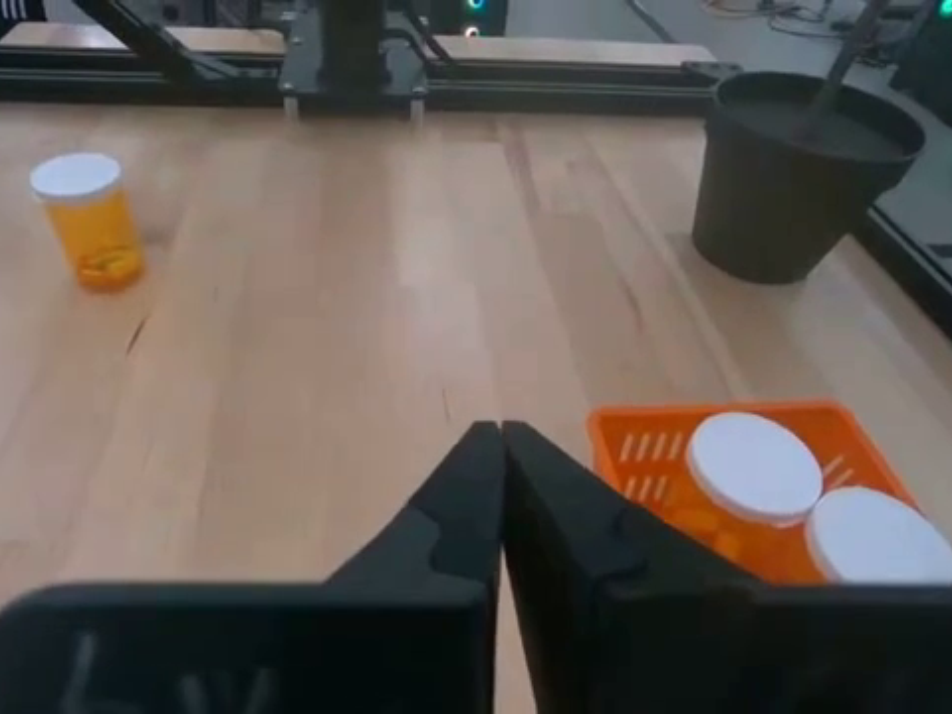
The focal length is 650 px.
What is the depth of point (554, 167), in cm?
50.4
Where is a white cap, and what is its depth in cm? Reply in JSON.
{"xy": [875, 544], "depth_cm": 21.2}
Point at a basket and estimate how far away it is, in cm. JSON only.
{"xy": [637, 435], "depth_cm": 26.3}
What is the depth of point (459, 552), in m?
0.064
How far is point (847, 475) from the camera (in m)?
0.264
